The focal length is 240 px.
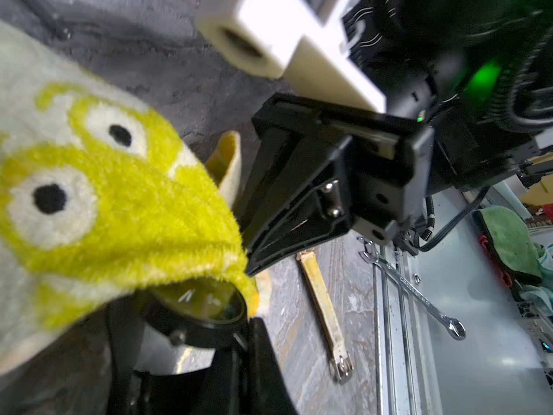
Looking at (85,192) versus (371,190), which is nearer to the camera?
(85,192)

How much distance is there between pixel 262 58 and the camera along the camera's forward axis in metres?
0.081

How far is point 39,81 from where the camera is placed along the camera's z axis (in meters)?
0.069

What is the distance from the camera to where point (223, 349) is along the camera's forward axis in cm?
7.6

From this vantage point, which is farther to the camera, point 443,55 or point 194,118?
point 194,118

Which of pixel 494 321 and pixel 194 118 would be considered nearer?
pixel 194 118

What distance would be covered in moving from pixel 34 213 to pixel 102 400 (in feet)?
0.255

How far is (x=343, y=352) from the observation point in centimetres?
18.8

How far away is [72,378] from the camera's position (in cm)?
8.9

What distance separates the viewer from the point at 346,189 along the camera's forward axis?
135 millimetres

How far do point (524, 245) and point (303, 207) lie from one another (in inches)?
29.71

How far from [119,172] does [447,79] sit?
0.605 feet

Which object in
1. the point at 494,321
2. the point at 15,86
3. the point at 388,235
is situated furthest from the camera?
the point at 494,321

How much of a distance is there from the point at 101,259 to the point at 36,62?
0.069 m

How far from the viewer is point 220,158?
0.146 m

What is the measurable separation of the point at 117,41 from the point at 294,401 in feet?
0.818

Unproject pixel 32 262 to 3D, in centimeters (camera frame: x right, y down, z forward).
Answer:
(-6.4, 1.4, 5.8)

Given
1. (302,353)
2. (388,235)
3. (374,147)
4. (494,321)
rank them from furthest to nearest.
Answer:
(494,321)
(302,353)
(388,235)
(374,147)

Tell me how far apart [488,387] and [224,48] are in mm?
465

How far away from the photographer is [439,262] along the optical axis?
0.409m

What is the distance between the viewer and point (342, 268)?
0.779 feet

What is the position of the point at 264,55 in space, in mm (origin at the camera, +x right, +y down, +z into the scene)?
(-4, -48, 80)

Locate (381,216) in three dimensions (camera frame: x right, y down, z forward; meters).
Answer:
(0.057, 0.004, 0.144)
